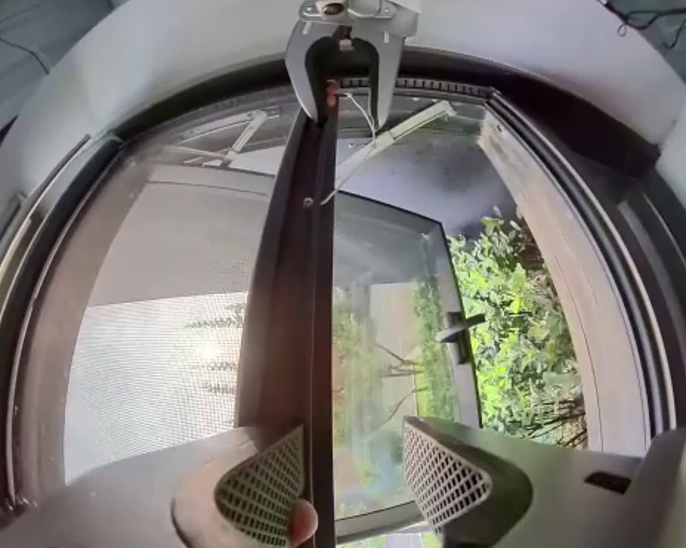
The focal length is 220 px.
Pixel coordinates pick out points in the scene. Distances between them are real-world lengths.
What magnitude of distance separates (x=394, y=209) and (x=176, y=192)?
51.1 centimetres

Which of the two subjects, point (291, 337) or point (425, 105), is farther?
point (425, 105)

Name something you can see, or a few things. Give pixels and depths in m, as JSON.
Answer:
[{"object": "bar", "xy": [309, 299], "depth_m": 0.123}]

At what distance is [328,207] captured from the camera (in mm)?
152

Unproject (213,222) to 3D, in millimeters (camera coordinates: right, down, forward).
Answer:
(-263, -111, 432)

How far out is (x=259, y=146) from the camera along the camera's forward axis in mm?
449

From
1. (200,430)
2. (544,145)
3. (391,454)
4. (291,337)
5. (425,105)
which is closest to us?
(291,337)

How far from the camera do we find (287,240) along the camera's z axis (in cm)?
13.8

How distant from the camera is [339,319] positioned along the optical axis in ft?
1.332

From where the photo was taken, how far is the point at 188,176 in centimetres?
44.3

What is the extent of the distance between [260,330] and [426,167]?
60.6cm

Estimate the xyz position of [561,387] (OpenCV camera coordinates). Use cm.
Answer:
(39.2, 19.2, 26.5)

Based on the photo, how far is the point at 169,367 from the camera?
276mm

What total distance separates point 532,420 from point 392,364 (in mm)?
336

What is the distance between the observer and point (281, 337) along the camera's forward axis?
0.113 m

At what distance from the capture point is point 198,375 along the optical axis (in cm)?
28.4

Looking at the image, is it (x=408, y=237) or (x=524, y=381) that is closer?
(x=524, y=381)

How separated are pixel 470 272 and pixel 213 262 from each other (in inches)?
25.66
